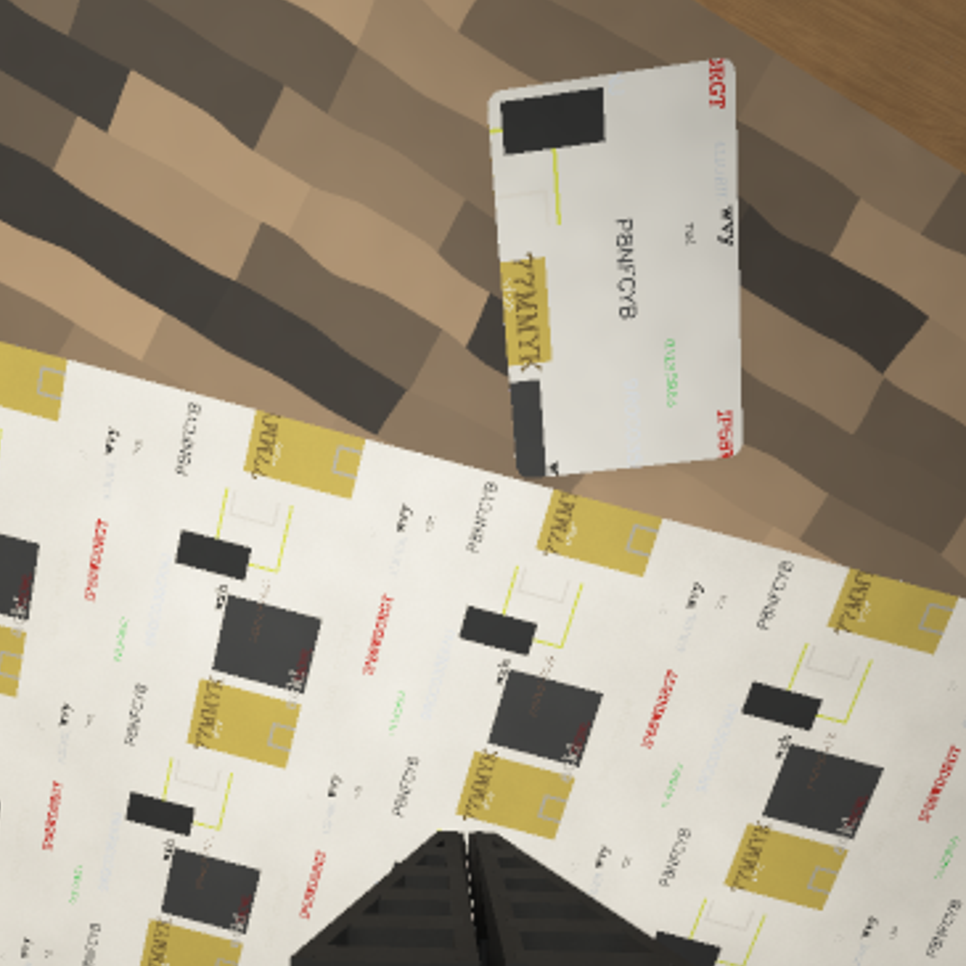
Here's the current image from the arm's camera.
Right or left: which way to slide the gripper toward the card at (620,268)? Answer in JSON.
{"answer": "right"}
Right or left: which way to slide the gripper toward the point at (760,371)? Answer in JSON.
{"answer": "right"}
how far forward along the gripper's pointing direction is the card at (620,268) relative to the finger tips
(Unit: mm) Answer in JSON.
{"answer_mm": 72}
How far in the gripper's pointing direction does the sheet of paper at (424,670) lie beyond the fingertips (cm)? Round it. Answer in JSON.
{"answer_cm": 7}
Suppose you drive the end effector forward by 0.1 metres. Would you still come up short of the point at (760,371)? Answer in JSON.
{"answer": false}
